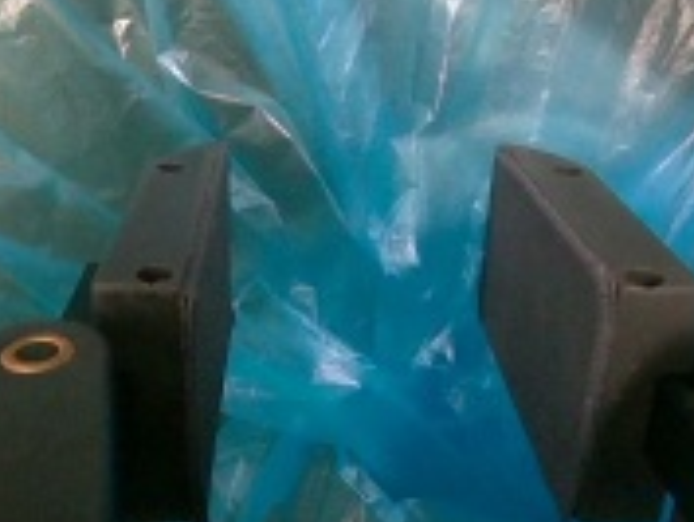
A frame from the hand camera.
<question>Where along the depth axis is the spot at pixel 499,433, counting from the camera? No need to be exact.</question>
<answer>13 cm</answer>
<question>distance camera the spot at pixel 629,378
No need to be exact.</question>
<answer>8 cm</answer>
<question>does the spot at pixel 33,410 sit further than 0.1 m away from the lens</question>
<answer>no</answer>
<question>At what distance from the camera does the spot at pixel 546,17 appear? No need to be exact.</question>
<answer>16 cm</answer>
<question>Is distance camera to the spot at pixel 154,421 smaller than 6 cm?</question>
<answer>no</answer>
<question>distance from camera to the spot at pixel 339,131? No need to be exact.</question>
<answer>16 cm</answer>
